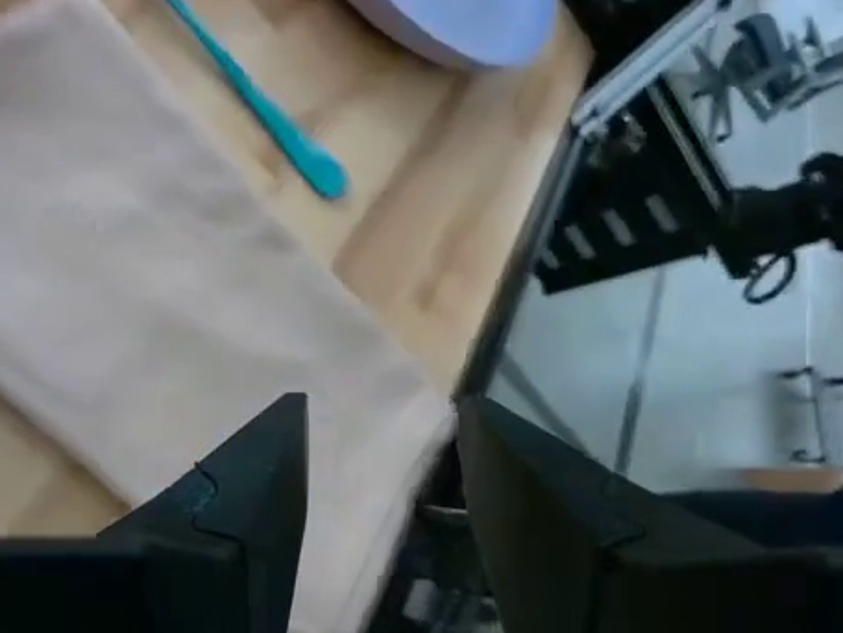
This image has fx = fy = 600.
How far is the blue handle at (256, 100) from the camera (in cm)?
25.5
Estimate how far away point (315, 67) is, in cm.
29.5
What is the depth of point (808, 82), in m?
3.03
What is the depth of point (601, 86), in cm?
46.5
